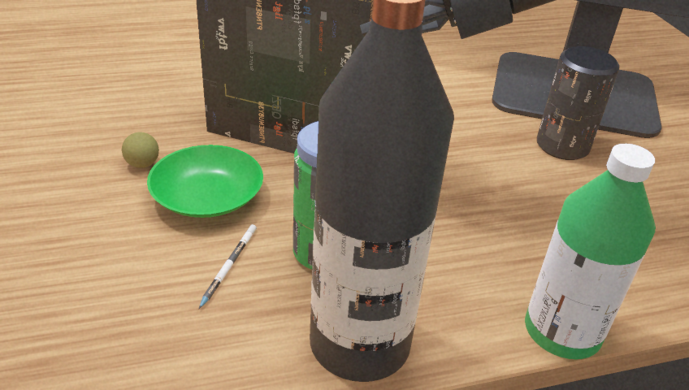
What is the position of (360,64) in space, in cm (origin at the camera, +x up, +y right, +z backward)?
(7.8, 0.9, -40.1)

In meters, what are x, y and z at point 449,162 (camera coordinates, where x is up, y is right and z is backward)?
(0.039, 0.125, -0.795)

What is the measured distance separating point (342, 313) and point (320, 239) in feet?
0.206

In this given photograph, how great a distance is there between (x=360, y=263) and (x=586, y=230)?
0.576 ft

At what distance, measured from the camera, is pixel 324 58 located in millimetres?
700

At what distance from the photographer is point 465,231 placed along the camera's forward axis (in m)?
0.699

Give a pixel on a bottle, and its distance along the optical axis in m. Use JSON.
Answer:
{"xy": [593, 257], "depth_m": 0.507}

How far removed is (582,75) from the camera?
29.17 inches

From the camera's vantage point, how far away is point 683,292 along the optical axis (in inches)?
25.56

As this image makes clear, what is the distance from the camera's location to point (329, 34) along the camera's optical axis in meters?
0.681

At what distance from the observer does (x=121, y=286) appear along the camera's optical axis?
612 mm

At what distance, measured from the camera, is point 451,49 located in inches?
40.41

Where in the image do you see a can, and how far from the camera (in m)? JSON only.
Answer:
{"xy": [577, 101], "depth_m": 0.760}

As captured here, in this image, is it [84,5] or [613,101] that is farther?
[84,5]

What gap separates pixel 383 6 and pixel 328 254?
0.181 metres

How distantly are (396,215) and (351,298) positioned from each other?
0.085m

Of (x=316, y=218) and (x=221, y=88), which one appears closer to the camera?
(x=316, y=218)

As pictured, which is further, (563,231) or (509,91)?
(509,91)

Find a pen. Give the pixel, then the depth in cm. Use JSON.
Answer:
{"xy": [227, 266], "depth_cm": 63.1}

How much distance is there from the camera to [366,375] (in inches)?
21.35
